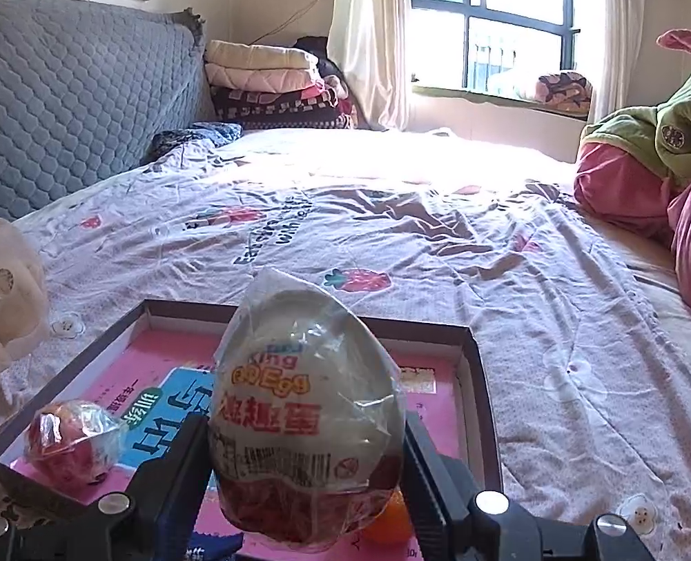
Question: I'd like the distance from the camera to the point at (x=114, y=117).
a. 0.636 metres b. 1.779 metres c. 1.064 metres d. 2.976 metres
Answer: c

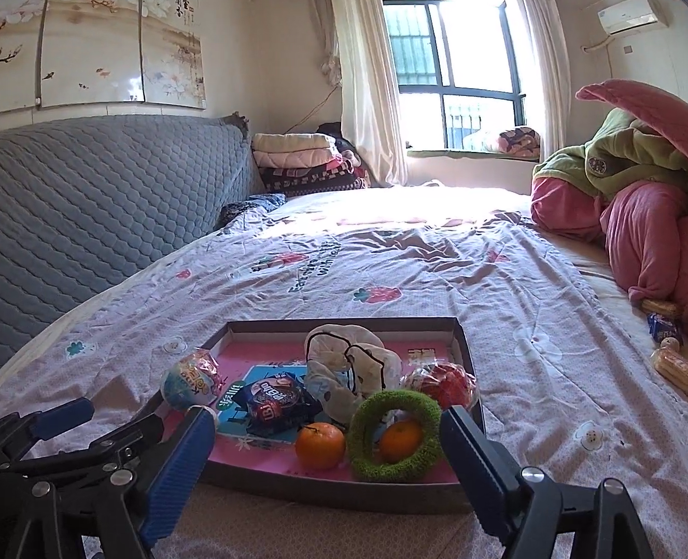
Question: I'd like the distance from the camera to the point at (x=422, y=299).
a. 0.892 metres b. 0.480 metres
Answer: b

